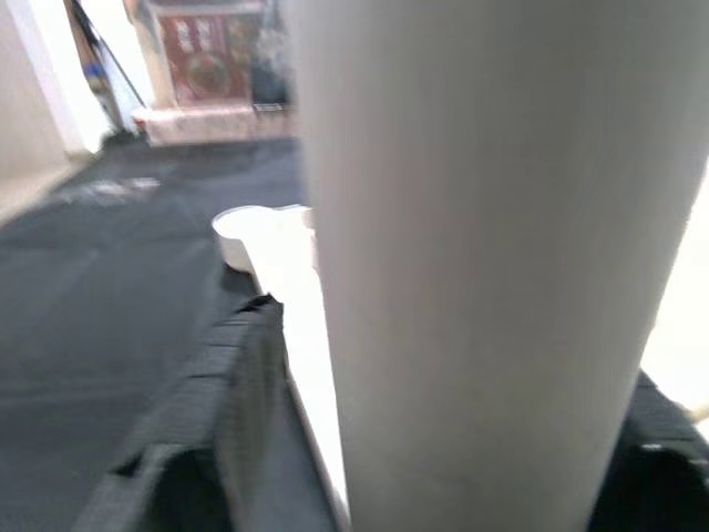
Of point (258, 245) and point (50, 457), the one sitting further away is point (258, 245).
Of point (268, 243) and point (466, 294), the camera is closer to point (466, 294).
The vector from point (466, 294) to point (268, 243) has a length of twelve inches.
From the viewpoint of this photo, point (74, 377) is eleven inches away.
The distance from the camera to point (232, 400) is three inches.
